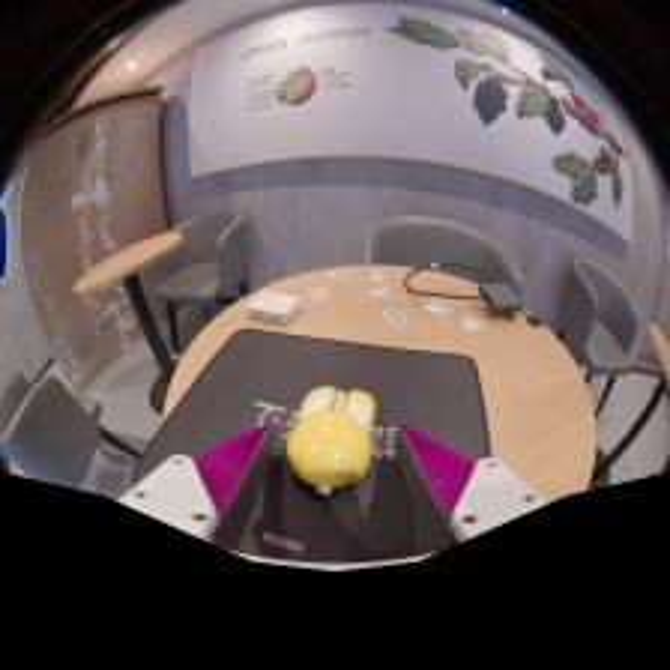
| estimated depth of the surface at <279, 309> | 346 mm |
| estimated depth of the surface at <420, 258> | 1056 mm |
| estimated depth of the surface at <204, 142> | 1123 mm |
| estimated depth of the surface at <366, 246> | 860 mm |
